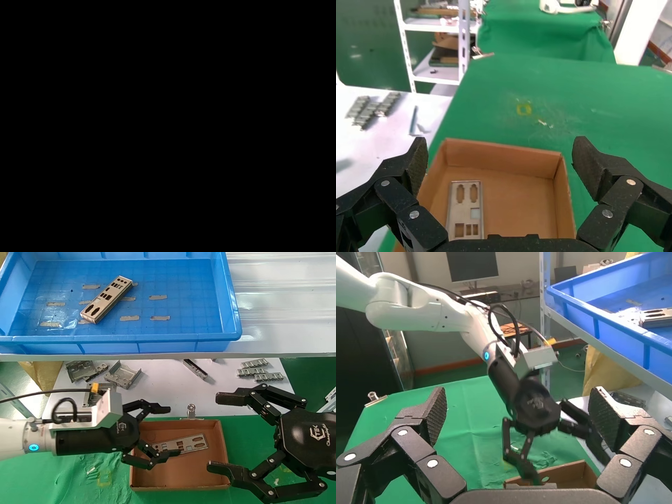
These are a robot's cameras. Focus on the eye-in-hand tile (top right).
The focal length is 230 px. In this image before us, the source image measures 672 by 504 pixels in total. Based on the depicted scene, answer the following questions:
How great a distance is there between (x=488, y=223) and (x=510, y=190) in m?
0.06

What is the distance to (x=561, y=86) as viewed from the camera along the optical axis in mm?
592

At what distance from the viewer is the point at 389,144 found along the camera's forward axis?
54.1cm

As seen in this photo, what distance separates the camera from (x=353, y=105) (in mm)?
622

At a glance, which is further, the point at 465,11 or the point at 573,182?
the point at 465,11

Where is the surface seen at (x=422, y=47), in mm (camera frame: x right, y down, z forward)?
(-967, -941, 2646)

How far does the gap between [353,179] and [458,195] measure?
29.2cm

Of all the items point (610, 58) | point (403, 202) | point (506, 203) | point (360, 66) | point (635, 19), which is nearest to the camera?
point (403, 202)

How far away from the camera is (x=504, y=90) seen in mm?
555

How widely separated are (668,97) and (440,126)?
0.55 m

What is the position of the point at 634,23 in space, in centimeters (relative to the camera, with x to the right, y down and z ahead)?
(86.7, -69.0, 161.0)

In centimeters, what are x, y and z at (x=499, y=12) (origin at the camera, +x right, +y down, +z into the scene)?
(-2.5, -58.5, 118.1)

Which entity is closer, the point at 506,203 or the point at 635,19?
the point at 506,203

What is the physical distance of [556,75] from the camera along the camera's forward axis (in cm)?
63.3

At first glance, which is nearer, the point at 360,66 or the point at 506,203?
the point at 506,203

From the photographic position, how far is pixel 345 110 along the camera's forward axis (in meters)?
0.63

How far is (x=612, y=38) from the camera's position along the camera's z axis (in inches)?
67.81

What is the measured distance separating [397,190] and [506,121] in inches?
14.70

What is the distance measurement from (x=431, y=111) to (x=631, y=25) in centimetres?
157.6

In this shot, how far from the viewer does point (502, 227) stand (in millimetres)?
292

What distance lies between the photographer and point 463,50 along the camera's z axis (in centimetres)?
64.8

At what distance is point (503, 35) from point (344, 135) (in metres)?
0.90

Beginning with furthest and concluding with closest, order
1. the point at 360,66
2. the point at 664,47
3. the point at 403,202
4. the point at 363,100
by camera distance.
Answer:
1. the point at 664,47
2. the point at 360,66
3. the point at 363,100
4. the point at 403,202
